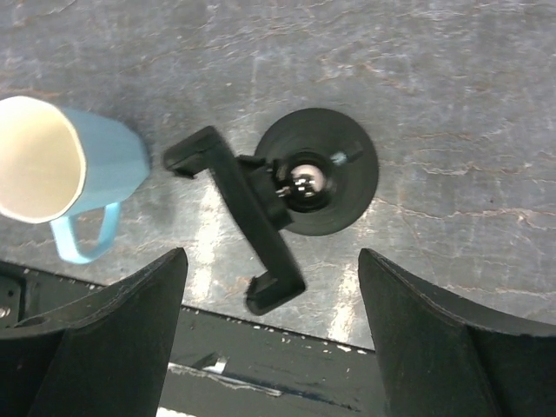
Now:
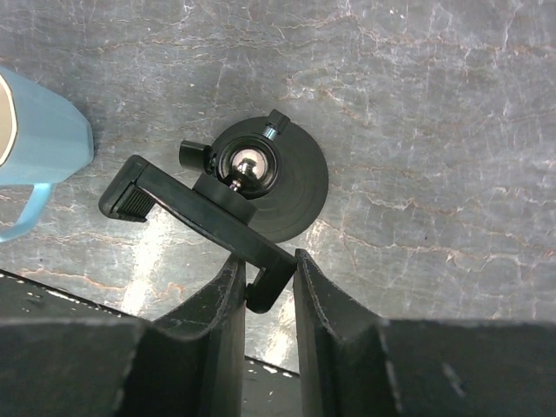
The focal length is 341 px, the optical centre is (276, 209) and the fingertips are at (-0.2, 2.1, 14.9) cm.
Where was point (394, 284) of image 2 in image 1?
[462, 253]
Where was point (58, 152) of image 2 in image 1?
[121, 173]
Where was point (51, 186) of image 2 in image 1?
[120, 204]
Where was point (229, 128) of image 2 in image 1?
[274, 124]
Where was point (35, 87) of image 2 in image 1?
[91, 118]
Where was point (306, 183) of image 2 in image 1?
[355, 167]
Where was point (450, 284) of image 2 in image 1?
[524, 246]
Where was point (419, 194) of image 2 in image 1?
[478, 156]
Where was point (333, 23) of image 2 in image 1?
out of view
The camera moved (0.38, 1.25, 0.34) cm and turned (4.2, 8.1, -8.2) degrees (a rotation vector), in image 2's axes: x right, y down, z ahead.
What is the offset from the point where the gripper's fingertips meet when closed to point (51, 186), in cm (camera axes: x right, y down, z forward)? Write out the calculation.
Same point in image 1: (120, 204)
Lens distortion: small
Corrected for the turn = (120, 204) rotated by (-4.2, -8.1, 8.2) degrees = (58, 202)
Parallax in y = 202 − 186 = 16 px
Pixels from centre = 202 − 209 = -7 px
Depth = (focal length × move down − pixels from centre × move ahead) ÷ parallax = (341 × 1.25 − (-7) × 0.34) ÷ 16 = (426.25 − (-2.38)) ÷ 16 = 428.63 ÷ 16 = 26.8 cm
Right of the camera ≈ -17.9 cm
Down from the camera ≈ -1.8 cm
From the fingertips = (right, down, depth) − fingertips = (-17.9, -1.8, 26.8) − (-0.2, 2.1, 14.9) = (-17.7, -3.9, 11.9) cm
Would closing now pinch that exact spot? no
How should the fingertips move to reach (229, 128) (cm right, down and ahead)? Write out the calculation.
Same point in image 1: (274, 124)
Lens distortion: small, but there's too little parallax to triangulate reliably
Depth ≈ 29.7 cm
Right of the camera = (x − centre x) × depth ÷ focal length = (229 − 276) × 29.7 ÷ 341 = -4.1 cm
Down from the camera = (y − centre y) × depth ÷ focal length = (128 − 209) × 29.7 ÷ 341 = -7.1 cm
From the fingertips = (right, down, depth) − fingertips = (-4.1, -7.1, 29.7) − (-0.2, 2.1, 14.9) = (-3.9, -9.2, 14.8) cm
Would closing now pinch that exact spot? no
